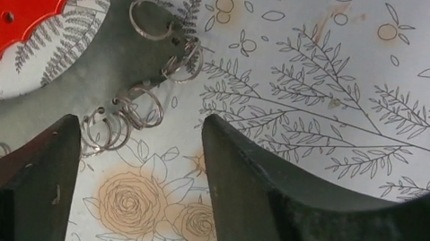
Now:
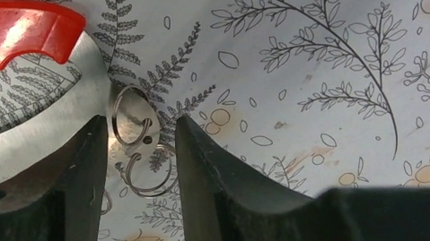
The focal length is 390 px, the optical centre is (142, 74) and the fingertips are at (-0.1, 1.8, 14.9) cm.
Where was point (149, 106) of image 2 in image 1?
[164, 12]
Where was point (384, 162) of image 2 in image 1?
[419, 1]
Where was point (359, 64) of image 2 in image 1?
out of view
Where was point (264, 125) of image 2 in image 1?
[268, 0]
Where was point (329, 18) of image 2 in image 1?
out of view
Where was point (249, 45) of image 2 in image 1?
out of view
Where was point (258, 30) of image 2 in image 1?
out of view
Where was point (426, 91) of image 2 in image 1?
out of view
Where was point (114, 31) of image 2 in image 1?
out of view
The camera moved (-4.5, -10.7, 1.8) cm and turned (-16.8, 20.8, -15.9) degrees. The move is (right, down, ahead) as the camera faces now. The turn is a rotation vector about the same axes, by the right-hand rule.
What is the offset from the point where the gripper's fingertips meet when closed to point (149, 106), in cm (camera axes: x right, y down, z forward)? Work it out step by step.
Same point in image 1: (164, 12)
Lens distortion: small
Without the rotation = (164, 12) rotated by (16.8, -20.8, 15.9) degrees = (51, -131)
Disparity in y = -131 - 106 = -237 px
Pixels from centre = -131 - 74 = -205 px
Depth = (focal length * move down - pixels from centre * move ahead) / disparity = (390 * (-10.7) - (-205) * 1.8) / (-237) = (-4173 - (-369)) / (-237) = -3804 / (-237) = 16.1 cm
Right of the camera = (x - centre x) * depth / focal length = (149 - 142) * 16.1 / 390 = 0.3 cm
Down from the camera = (y - centre y) * depth / focal length = (106 - 74) * 16.1 / 390 = 1.3 cm
Offset = (right, down, depth) - fingertips = (0.3, 1.3, 16.1) - (-0.1, 1.8, 14.9) = (0.4, -0.5, 1.2) cm
Would the fingertips close on that exact spot? maybe
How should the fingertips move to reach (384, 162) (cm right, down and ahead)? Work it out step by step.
Same point in image 1: (419, 1)
Lens distortion: small
Without the rotation = (419, 1) rotated by (16.8, -20.8, 15.9) degrees = (278, -47)
Disparity in y = -47 - 162 = -209 px
Pixels from centre = -47 - 74 = -121 px
Depth = (focal length * move down - pixels from centre * move ahead) / disparity = (390 * (-10.7) - (-121) * 1.8) / (-209) = (-4173 - (-217.8)) / (-209) = -3955.2 / (-209) = 18.9 cm
Right of the camera: about 11.9 cm
Down from the camera: about 4.3 cm
Offset = (right, down, depth) - fingertips = (11.9, 4.3, 18.9) - (-0.1, 1.8, 14.9) = (12.0, 2.5, 4.0) cm
Would the fingertips close on that exact spot? no
